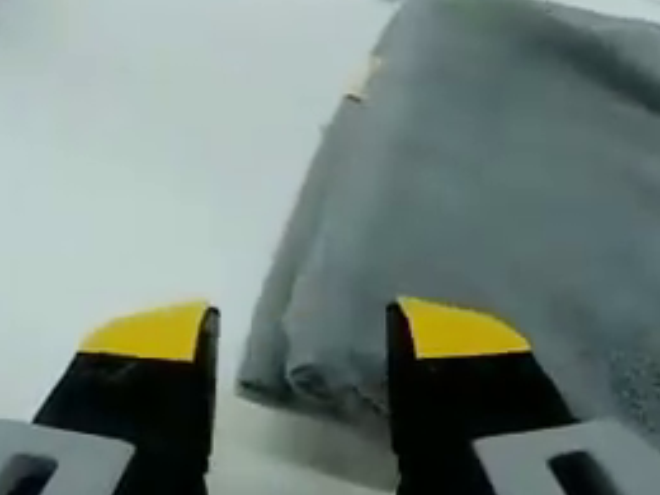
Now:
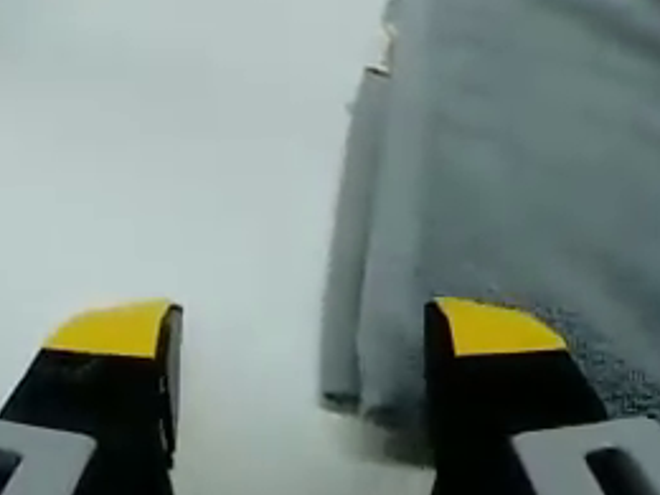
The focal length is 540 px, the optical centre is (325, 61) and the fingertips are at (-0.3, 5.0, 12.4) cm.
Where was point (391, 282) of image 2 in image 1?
[334, 292]
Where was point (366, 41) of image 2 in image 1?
[351, 72]
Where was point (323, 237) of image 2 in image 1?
[272, 246]
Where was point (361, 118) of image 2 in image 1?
[331, 138]
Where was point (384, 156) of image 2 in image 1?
[343, 174]
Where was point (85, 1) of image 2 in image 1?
[95, 17]
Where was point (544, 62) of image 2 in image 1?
[522, 99]
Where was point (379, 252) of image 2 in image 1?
[322, 264]
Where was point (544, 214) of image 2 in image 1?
[497, 242]
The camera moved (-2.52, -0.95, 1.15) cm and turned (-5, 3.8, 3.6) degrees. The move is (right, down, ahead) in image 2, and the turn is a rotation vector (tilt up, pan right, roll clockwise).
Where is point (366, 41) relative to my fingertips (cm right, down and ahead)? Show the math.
Match in image 1: (351, 72)
Lens distortion: small
Corrected for the turn = (351, 72) rotated by (5, -3.8, -3.6) degrees = (314, 24)
Parallax in x = 314 - 366 = -52 px
Pixels from centre = 314 - 325 = -11 px
Depth = (focal length * move right - pixels from centre * move ahead) / parallax = (540 * (-2.52) - (-11) * 1.15) / (-52) = (-1360.8 - (-12.65)) / (-52) = -1348.15 / (-52) = 25.9 cm
Right of the camera = (x - centre x) * depth / focal length = (366 - 325) * 25.9 / 540 = 2.0 cm
Down from the camera = (y - centre y) * depth / focal length = (41 - 61) * 25.9 / 540 = -1.0 cm
From the fingertips = (right, down, depth) - fingertips = (2.0, -1.0, 25.9) - (-0.3, 5.0, 12.4) = (2.3, -6.0, 13.5) cm
Between the fingers? no
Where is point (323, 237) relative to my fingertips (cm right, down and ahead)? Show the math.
Match in image 1: (272, 246)
Lens distortion: small
Corrected for the turn = (272, 246) rotated by (5, -3.8, -3.6) degrees = (248, 200)
Parallax in x = 248 - 323 = -75 px
Pixels from centre = 248 - 325 = -77 px
Depth = (focal length * move right - pixels from centre * move ahead) / parallax = (540 * (-2.52) - (-77) * 1.15) / (-75) = (-1360.8 - (-88.55)) / (-75) = -1272.25 / (-75) = 17.0 cm
Right of the camera ≈ -0.1 cm
Down from the camera ≈ 5.7 cm
From the fingertips = (right, down, depth) - fingertips = (-0.1, 5.7, 17.0) - (-0.3, 5.0, 12.4) = (0.2, 0.7, 4.6) cm
Between the fingers? no
